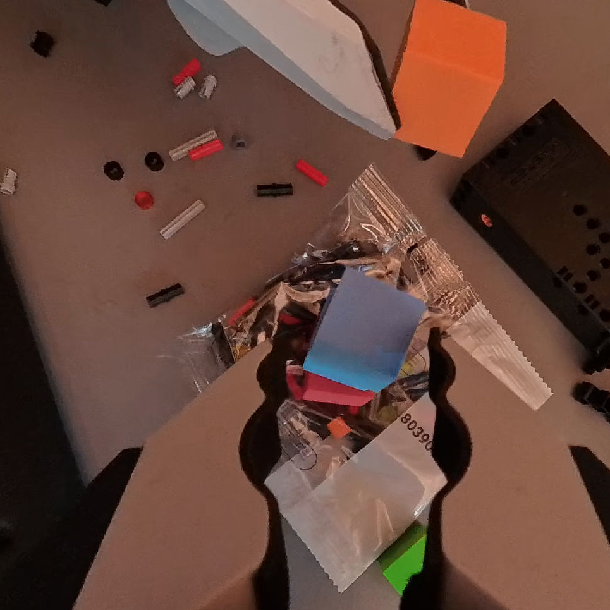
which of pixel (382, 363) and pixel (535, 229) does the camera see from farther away Pixel (535, 229).
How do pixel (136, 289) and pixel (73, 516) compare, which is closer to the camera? Pixel (73, 516).
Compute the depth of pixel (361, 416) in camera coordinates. About 21.3 centimetres.
